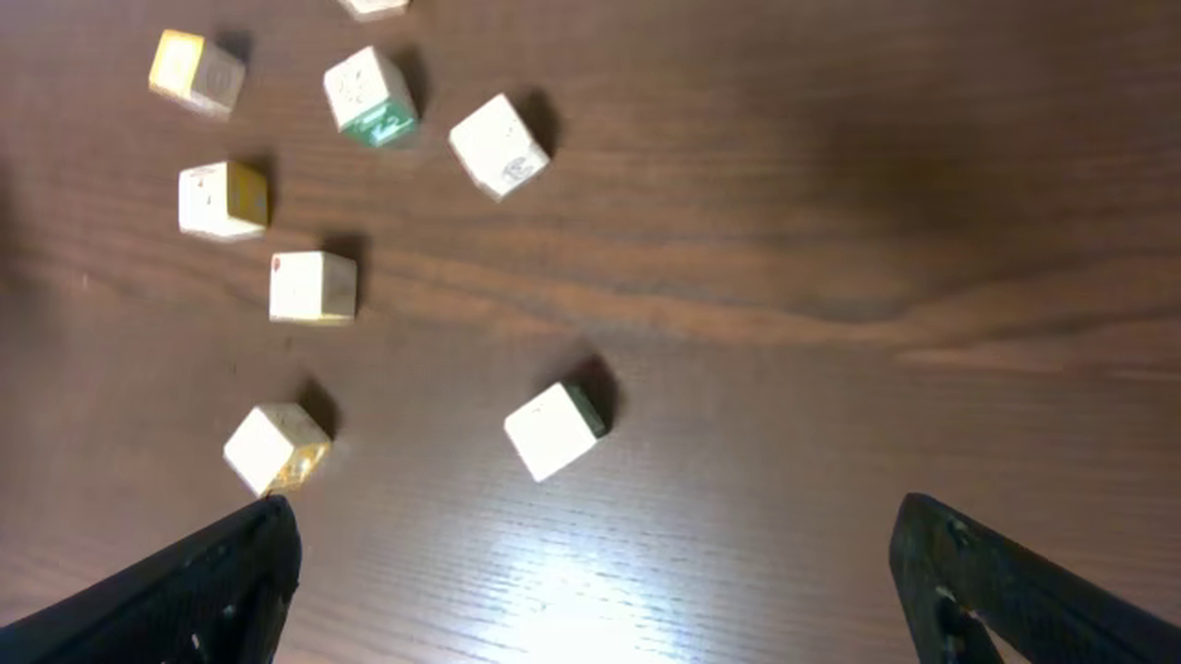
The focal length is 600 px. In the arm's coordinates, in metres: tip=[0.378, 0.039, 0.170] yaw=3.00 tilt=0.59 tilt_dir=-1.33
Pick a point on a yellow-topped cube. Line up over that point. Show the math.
Yellow-topped cube: pixel (198, 74)
Spot straight below the gripper: (684, 454)
Error right in the image ~ -0.251 m
Error up in the image ~ 0.197 m
Image right, in the arm's axes = (cos(yaw), sin(yaw)) = (cos(3.00), sin(3.00)) = (-0.990, 0.141)
Image up, in the arm's axes = (-sin(yaw), cos(yaw)) = (-0.141, -0.990)
Move = error right * image right + error up * image up = -0.251 * (-0.990, 0.141) + 0.197 * (-0.141, -0.990) = (0.221, -0.230) m
New position = tip + move = (0.378, 0.039) + (0.221, -0.230) = (0.599, -0.191) m
Length of the move = sqrt(0.221**2 + (-0.230)**2) = 0.319 m
Lined up already (within 0.02 m)? 0.319 >= 0.02, so no
